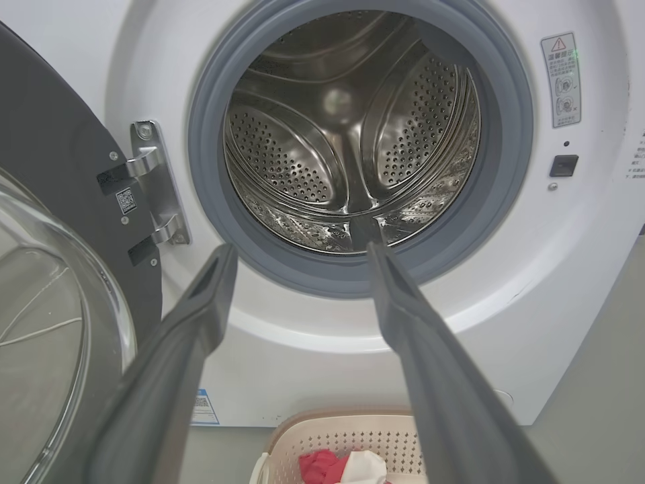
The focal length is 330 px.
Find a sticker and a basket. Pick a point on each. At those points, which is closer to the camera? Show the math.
Sticker: at (560, 44), depth ~ 26.9 cm
Basket: at (377, 431), depth ~ 47.9 cm
Depths: 26.9 < 47.9
Closer: sticker
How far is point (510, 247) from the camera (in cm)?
37.8
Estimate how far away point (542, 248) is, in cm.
36.9
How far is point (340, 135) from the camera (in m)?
0.70
